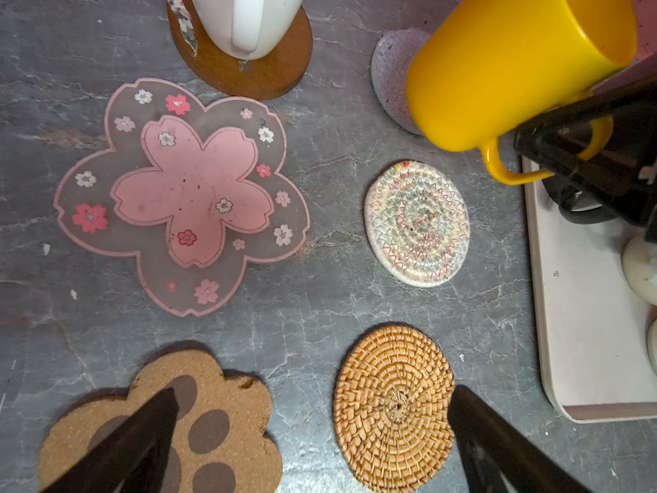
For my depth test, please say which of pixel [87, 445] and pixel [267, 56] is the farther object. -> pixel [267, 56]
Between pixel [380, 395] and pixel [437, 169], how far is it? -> 7.7 inches
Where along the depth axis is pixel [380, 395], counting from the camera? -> 8.2 inches
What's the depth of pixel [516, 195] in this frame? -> 12.1 inches
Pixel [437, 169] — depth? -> 10.7 inches
